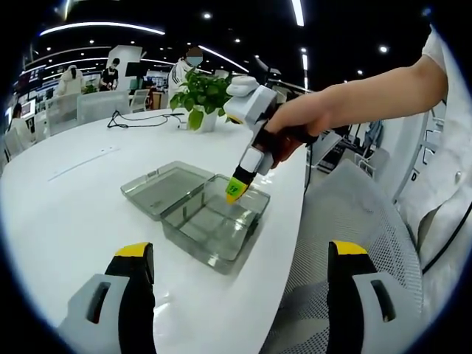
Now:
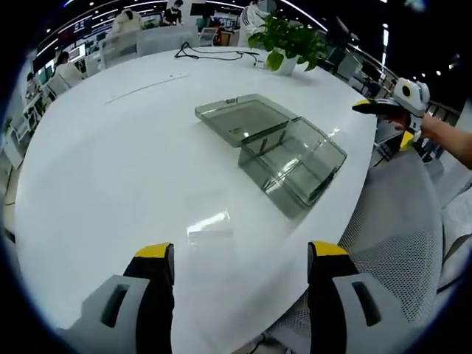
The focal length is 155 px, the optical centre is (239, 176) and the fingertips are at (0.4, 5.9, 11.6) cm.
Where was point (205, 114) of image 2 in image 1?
[128, 192]
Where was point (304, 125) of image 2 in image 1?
[222, 181]
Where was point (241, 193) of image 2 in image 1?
[173, 262]
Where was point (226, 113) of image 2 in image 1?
[148, 187]
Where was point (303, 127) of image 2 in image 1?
[222, 183]
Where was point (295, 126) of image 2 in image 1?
[214, 185]
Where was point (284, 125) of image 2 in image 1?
[200, 187]
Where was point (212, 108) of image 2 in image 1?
[135, 185]
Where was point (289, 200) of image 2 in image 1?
[220, 258]
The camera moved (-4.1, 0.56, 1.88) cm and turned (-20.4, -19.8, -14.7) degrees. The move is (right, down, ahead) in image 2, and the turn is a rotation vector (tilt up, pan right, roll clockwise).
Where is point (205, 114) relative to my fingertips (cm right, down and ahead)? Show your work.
Match in image 1: (128, 192)
Lens distortion: too large to triangulate
Estimated depth ≈ 24.3 cm
Right of the camera ≈ -5.7 cm
Down from the camera ≈ -10.3 cm
From the fingertips = (right, down, depth) − fingertips = (-5.7, -10.3, 24.3) − (0.4, 5.9, 11.6) = (-6.1, -16.2, 12.7) cm
Would the fingertips close on that exact spot? no
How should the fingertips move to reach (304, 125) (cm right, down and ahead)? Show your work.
Match in image 1: (222, 181)
Lens distortion: too large to triangulate
Estimated depth ≈ 26.4 cm
Right of the camera ≈ 12.3 cm
Down from the camera ≈ -9.6 cm
From the fingertips = (right, down, depth) − fingertips = (12.3, -9.6, 26.4) − (0.4, 5.9, 11.6) = (11.9, -15.5, 14.8) cm
Would the fingertips close on that exact spot? no
